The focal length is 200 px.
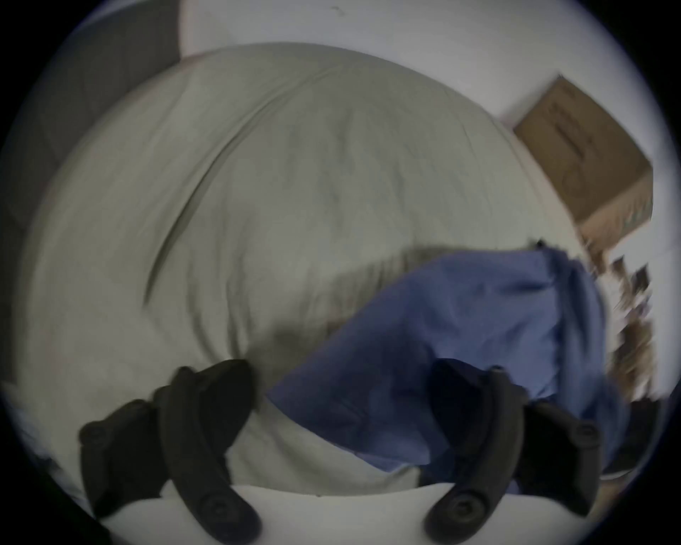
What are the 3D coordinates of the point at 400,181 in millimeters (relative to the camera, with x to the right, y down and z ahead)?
(46, -71, 140)

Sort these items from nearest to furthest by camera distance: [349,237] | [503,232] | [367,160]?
[349,237] < [367,160] < [503,232]

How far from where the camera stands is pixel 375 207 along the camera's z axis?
0.124 m

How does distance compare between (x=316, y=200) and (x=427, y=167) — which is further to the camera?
(x=427, y=167)

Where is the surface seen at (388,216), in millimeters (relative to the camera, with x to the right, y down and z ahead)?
(31, -37, 124)

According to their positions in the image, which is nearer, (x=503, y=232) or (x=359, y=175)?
(x=359, y=175)

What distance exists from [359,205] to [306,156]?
5.4 cm

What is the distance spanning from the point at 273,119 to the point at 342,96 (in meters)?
0.103

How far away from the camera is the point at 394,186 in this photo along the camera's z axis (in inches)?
5.34

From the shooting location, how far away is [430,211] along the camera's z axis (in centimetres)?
13.7

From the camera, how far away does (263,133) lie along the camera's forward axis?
126 mm

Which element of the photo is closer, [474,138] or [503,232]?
[503,232]

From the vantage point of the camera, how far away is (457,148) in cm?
19.7

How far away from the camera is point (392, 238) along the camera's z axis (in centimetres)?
11.8

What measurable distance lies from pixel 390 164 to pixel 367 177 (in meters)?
0.031

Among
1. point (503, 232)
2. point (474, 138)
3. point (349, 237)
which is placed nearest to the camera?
point (349, 237)

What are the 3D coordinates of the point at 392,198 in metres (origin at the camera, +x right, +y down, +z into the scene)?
(0.036, -0.052, 0.131)

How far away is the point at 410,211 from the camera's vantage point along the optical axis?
0.131 meters

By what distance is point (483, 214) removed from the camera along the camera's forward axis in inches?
6.26

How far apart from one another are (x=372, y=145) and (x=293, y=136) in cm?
6.6

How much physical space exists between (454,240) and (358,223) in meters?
0.076

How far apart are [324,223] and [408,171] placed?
0.303 ft

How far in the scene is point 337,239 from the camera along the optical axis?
0.109 m
